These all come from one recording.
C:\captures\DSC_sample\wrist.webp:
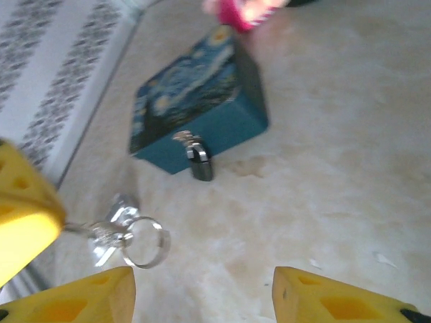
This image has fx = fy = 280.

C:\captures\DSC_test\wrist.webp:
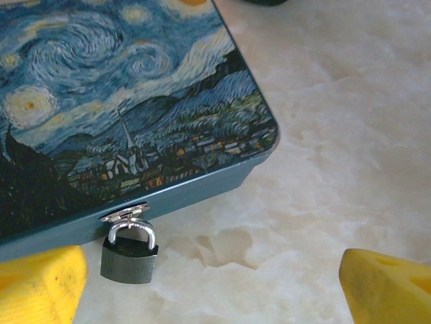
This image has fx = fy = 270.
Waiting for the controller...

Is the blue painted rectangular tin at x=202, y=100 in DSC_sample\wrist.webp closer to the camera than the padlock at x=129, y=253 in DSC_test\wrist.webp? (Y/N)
N
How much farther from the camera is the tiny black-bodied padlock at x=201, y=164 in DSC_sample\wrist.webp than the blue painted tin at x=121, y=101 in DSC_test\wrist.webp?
21.4 cm
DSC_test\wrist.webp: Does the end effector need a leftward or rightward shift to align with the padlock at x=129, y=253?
left
